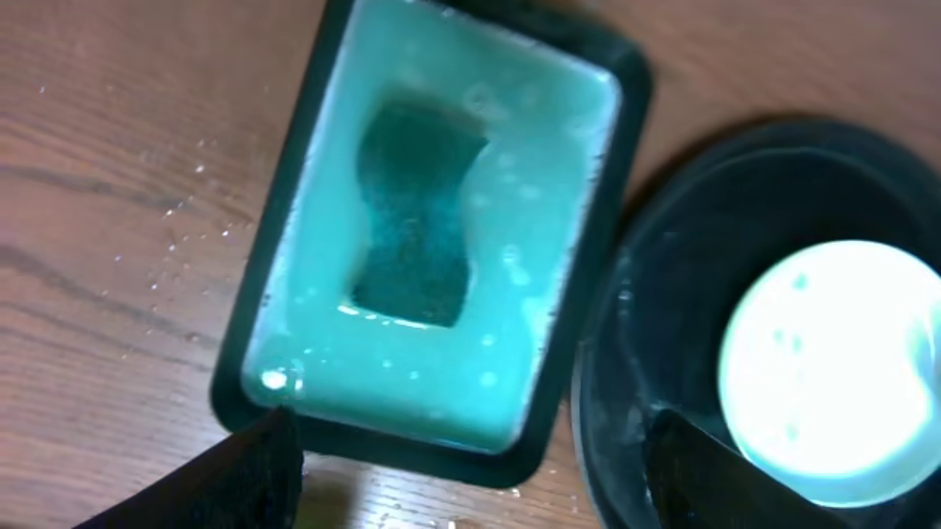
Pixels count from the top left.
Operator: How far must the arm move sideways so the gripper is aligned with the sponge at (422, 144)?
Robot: 2.9 centimetres to the left
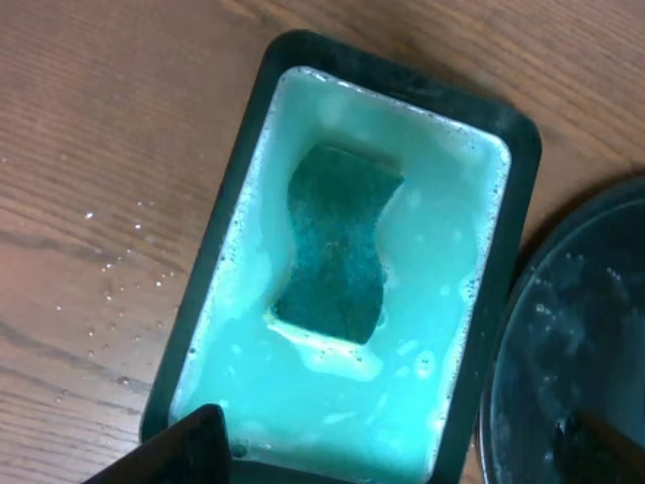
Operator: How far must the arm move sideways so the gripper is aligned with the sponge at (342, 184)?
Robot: 3.1 centimetres to the left
